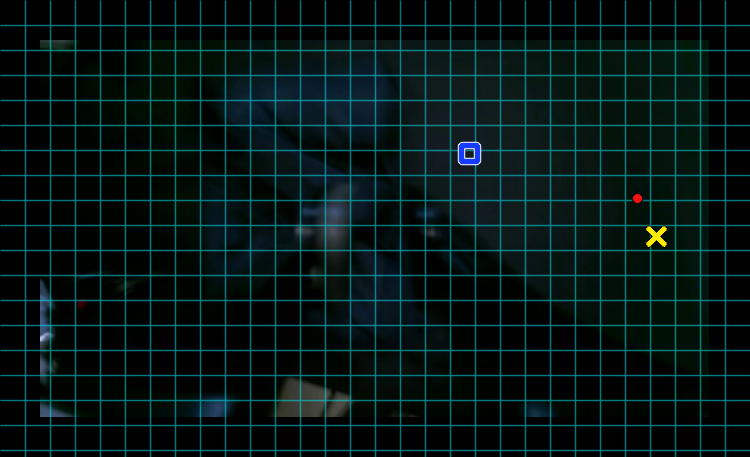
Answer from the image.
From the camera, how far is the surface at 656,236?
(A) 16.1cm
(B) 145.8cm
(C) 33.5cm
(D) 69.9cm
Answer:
(A)
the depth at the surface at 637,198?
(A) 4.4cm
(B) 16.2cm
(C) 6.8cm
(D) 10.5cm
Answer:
(B)
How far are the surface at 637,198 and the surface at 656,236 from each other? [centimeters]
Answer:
2.3cm
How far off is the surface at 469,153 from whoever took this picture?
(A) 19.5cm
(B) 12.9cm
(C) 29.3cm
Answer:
(A)
